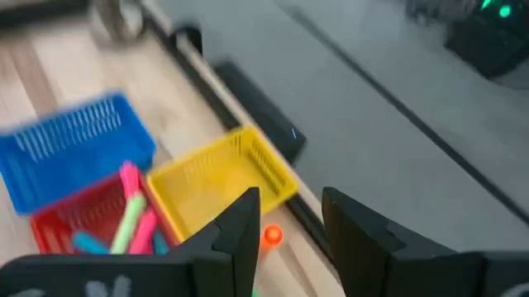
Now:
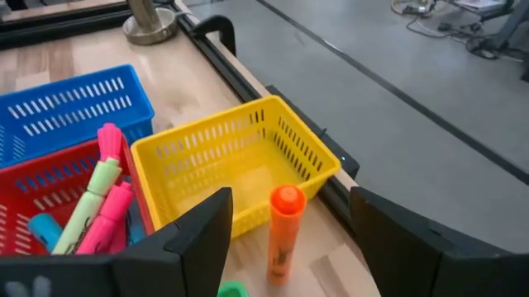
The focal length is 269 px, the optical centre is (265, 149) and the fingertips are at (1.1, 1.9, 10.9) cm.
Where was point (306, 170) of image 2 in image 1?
[275, 186]
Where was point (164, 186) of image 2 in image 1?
[176, 210]
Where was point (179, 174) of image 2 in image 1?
[184, 198]
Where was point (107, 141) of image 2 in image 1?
[129, 179]
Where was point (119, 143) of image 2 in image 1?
[137, 178]
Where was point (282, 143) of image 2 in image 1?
[255, 160]
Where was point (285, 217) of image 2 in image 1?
[272, 246]
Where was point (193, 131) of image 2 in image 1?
[190, 163]
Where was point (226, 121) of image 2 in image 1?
[213, 151]
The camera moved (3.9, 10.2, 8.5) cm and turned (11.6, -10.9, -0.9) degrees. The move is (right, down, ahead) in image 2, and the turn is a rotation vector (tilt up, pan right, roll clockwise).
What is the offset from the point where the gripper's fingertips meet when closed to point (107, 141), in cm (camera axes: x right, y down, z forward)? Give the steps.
Same point in image 1: (129, 179)
Lens distortion: small
With the camera's turn undone = (129, 179) rotated by (-11.6, 10.9, 0.9) degrees = (183, 230)
Shift in y = 230 - 141 = 89 px
Pixels from centre = 230 - 149 = 81 px
Depth = (focal length * move down - pixels from centre * move ahead) / shift = (269 * 10.2 - 81 * 8.5) / 89 = (2743.8 - 688.5) / 89 = 2055.3 / 89 = 23.1 cm
Right of the camera: about -13.8 cm
Down from the camera: about -0.7 cm
Offset = (right, down, depth) - fingertips = (-13.8, -0.7, 23.1) - (1.1, 1.9, 10.9) = (-14.9, -2.6, 12.2) cm
Between the fingers? no
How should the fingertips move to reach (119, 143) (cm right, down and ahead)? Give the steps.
Same point in image 1: (137, 178)
Lens distortion: small
With the camera's turn undone = (137, 178) rotated by (-11.6, 10.9, 0.9) degrees = (191, 230)
Shift in y = 230 - 143 = 87 px
Pixels from centre = 230 - 149 = 81 px
Depth = (focal length * move down - pixels from centre * move ahead) / shift = (269 * 10.2 - 81 * 8.5) / 87 = (2743.8 - 688.5) / 87 = 2055.3 / 87 = 23.6 cm
Right of the camera = (x - centre x) * depth / focal length = (119 - 265) * 23.6 / 269 = -12.8 cm
Down from the camera = (y - centre y) * depth / focal length = (143 - 149) * 23.6 / 269 = -0.5 cm
Offset = (right, down, depth) - fingertips = (-12.8, -0.5, 23.6) - (1.1, 1.9, 10.9) = (-13.9, -2.4, 12.7) cm
Between the fingers? no
